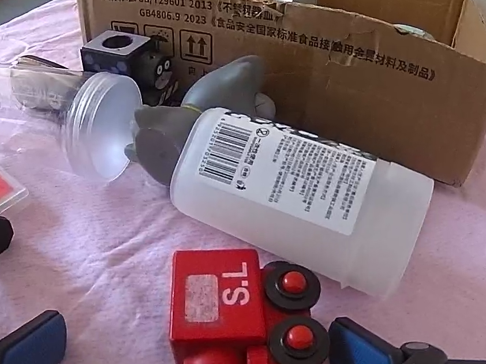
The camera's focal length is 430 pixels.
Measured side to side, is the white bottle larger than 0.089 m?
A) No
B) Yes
A)
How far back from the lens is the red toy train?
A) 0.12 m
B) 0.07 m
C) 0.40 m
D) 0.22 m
A)
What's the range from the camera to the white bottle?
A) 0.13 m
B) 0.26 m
A)
